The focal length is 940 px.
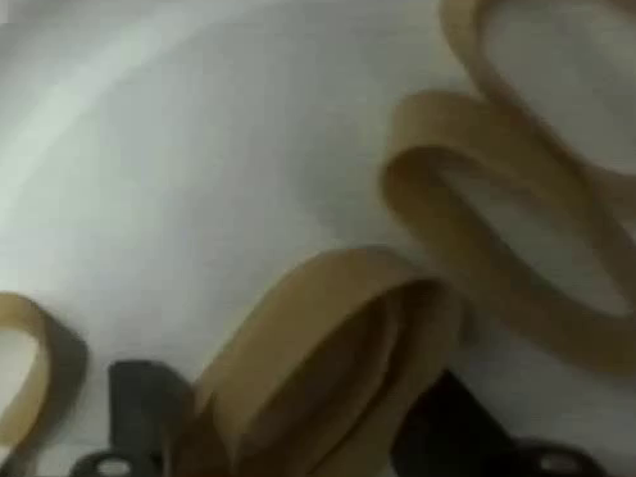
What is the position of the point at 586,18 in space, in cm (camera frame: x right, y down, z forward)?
(3.6, -3.0, 14.6)

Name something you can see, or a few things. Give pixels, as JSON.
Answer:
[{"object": "narrower rubber band", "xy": [480, 127]}]

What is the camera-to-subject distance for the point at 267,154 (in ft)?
0.482

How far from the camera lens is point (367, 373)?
0.153 meters

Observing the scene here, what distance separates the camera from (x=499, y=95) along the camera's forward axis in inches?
5.75

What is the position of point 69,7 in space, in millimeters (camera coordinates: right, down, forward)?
(-35, -33, 132)

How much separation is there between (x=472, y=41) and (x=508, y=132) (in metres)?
0.015

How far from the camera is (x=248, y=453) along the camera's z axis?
152 millimetres

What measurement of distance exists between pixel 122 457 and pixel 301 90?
0.060 m

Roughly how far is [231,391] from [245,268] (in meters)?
0.021

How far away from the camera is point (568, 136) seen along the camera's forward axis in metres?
0.151

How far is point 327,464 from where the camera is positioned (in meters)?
0.158

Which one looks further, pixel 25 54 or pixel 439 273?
pixel 439 273

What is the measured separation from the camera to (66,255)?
14.9 centimetres

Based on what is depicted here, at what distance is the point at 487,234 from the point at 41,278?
0.234 ft

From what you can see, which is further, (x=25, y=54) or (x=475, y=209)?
(x=475, y=209)

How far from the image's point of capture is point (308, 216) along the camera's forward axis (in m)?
0.152
